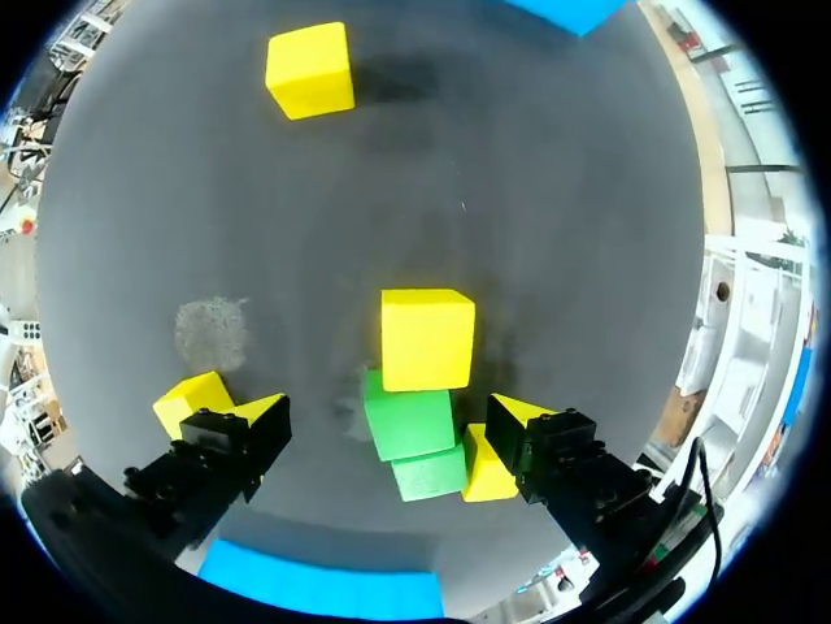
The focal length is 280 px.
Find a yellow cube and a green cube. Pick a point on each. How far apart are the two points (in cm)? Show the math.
Yellow cube: at (425, 324), depth ~ 7.9 cm
Green cube: at (410, 423), depth ~ 8.6 cm
Difference across the image ~ 3.4 cm
Depth difference = 8.6 - 7.9 = 0.7 cm
Distance = sqrt(difference across the image**2 + depth difference**2) = sqrt(3.4**2 + 0.7**2) = 3.5 cm
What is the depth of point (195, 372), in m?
0.111
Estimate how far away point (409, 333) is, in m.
0.080
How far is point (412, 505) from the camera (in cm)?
12.9
